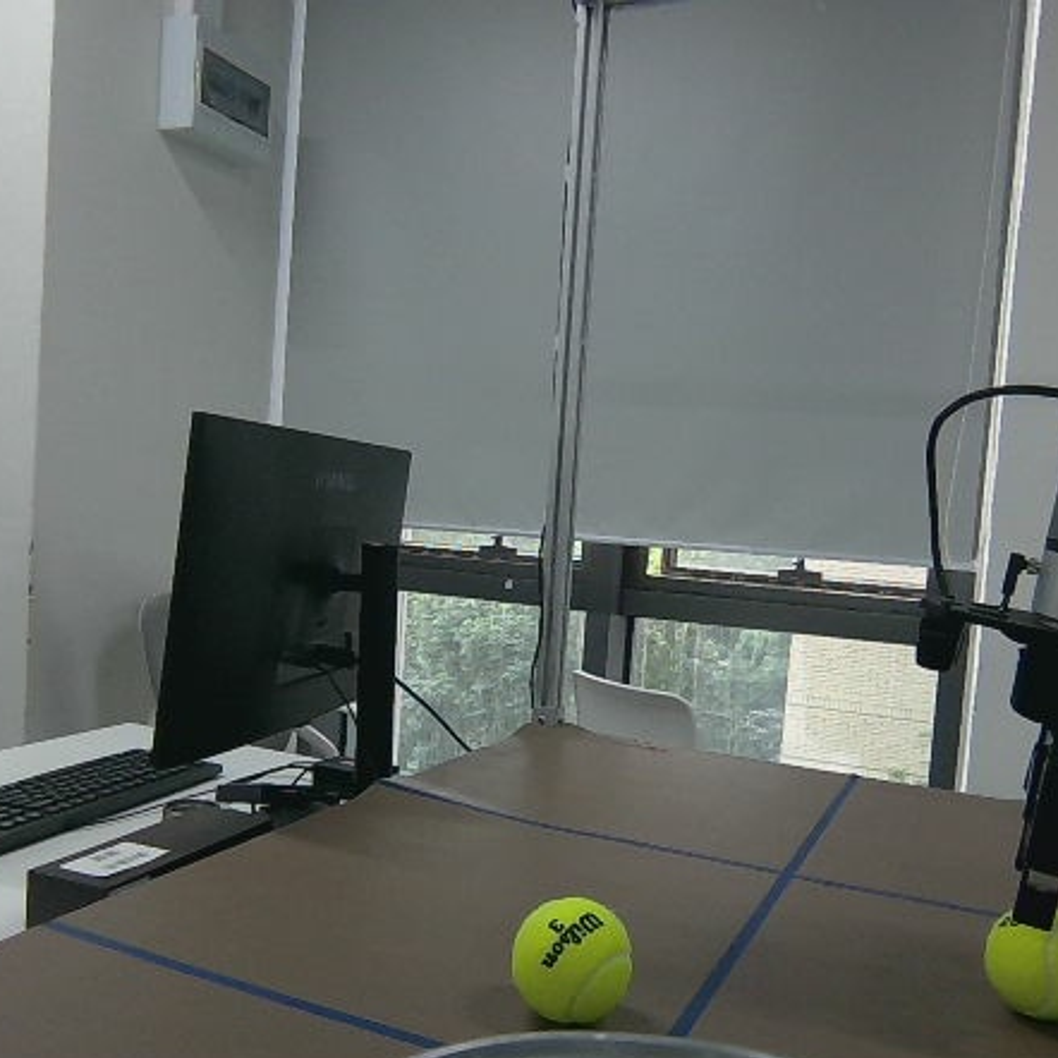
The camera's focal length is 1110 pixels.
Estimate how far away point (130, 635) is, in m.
2.47
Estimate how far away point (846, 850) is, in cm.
98.3
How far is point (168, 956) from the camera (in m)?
0.68
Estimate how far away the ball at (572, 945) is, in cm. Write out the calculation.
True span ≈ 6.7 cm
Edges: (572, 896), (572, 1023)
Span in pixels = 1023 − 896 = 127 px
Distance from the camera = focal length × true span ÷ span in pixels = 1110 × 6.7 ÷ 127 = 58.6 cm
